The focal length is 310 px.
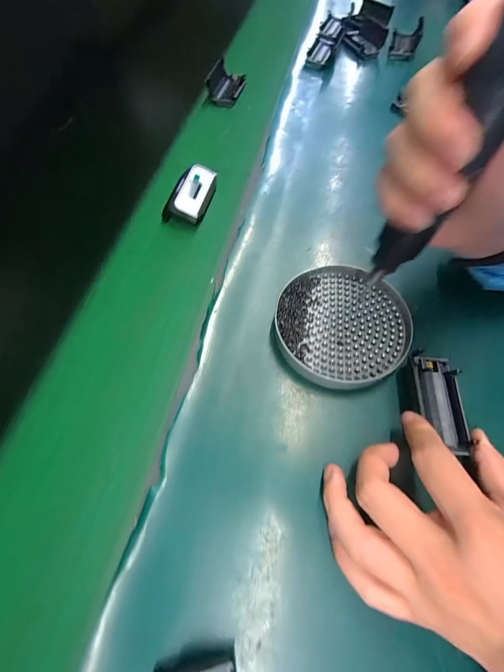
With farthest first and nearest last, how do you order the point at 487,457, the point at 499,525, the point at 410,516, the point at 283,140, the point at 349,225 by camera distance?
the point at 283,140
the point at 349,225
the point at 487,457
the point at 410,516
the point at 499,525

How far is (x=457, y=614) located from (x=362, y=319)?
19.7 cm

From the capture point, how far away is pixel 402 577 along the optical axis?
174 millimetres

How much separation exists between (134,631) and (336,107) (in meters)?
0.599

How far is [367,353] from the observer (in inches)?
10.39

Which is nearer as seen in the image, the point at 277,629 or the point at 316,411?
the point at 277,629

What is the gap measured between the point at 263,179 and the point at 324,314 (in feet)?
0.660

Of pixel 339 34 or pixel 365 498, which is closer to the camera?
pixel 365 498

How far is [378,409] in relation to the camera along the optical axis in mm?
257

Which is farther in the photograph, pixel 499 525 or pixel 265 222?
pixel 265 222

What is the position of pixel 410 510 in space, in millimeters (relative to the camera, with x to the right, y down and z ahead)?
(90, 99, 178)

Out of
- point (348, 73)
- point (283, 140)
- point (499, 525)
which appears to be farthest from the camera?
point (348, 73)

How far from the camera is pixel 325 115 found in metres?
0.437

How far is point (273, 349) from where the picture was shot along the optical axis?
0.923ft

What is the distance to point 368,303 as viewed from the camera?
0.287 metres

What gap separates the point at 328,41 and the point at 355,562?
71.7cm

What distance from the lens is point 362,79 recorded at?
0.500m

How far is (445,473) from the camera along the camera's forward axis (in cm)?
17.5

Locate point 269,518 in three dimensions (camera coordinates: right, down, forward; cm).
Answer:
(1.2, 12.9, 22.1)

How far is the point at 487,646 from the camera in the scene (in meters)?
0.154

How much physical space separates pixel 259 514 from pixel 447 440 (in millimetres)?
149

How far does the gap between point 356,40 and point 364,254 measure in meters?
0.461

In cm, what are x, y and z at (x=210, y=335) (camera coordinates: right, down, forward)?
(-3.8, 0.0, 28.1)
